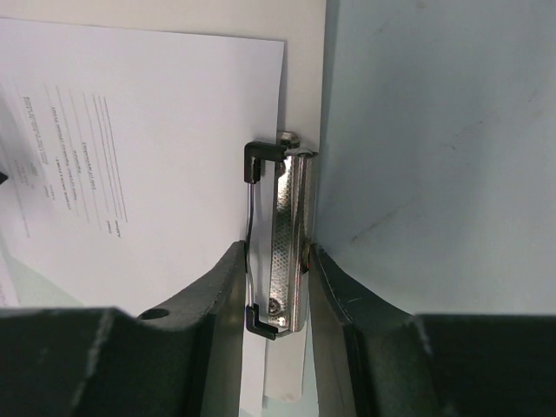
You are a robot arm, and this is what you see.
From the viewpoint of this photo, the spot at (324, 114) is 126mm away.
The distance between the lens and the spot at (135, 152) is 191mm.
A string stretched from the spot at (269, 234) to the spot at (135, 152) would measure 97mm.
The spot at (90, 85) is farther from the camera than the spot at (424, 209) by 71mm.
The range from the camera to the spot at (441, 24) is 98mm.
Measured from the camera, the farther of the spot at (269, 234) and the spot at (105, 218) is the spot at (105, 218).
